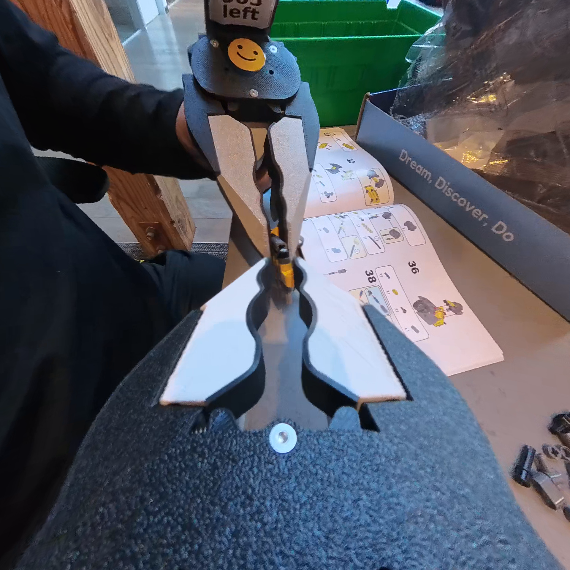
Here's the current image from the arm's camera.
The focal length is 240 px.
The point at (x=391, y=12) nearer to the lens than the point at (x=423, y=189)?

No

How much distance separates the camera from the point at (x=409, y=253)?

Around 229 mm

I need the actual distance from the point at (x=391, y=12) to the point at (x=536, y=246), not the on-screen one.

Around 500 mm

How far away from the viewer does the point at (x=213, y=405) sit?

Around 62 mm

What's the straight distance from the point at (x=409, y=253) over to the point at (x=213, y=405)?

Around 225 mm

